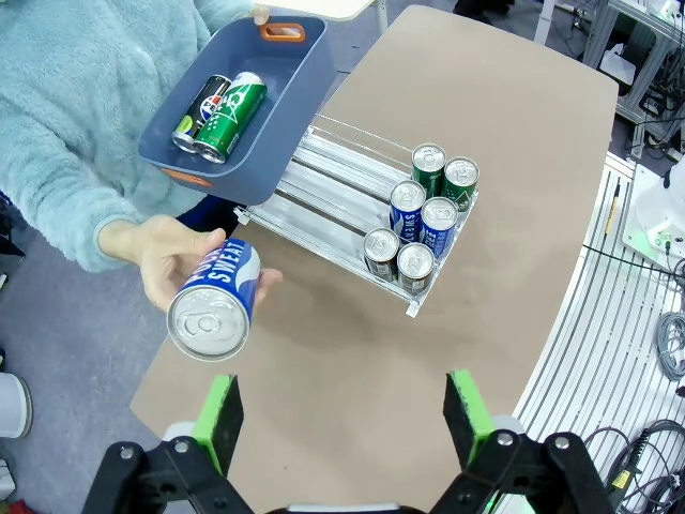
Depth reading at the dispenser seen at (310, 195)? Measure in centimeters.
71.8 cm
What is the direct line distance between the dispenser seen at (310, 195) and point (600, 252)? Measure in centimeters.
63.6 cm
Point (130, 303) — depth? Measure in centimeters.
169.6 cm
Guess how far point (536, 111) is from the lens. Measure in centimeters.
71.1 cm
